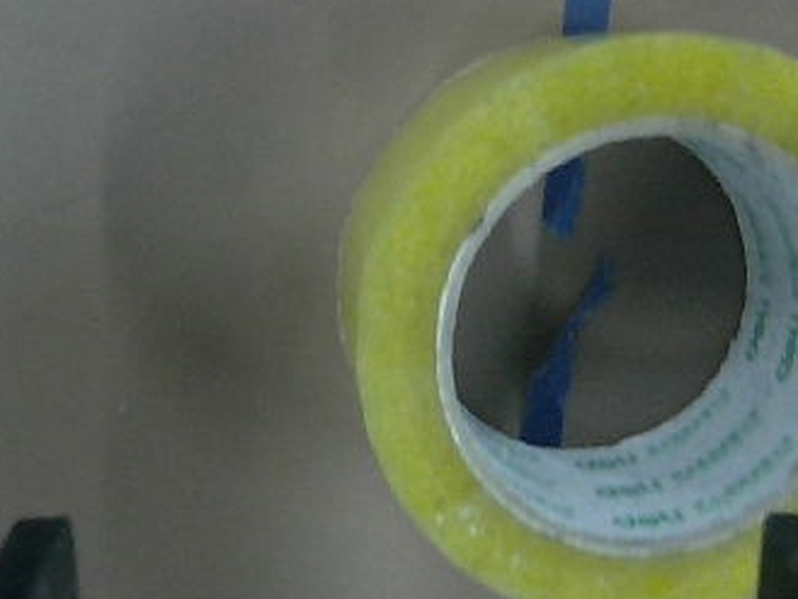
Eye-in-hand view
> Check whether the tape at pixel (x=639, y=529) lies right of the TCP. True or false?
true
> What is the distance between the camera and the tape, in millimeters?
225 mm from the camera.
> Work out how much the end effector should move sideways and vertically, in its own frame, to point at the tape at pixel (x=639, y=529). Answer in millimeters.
Move the gripper 48 mm to the right and 25 mm down.
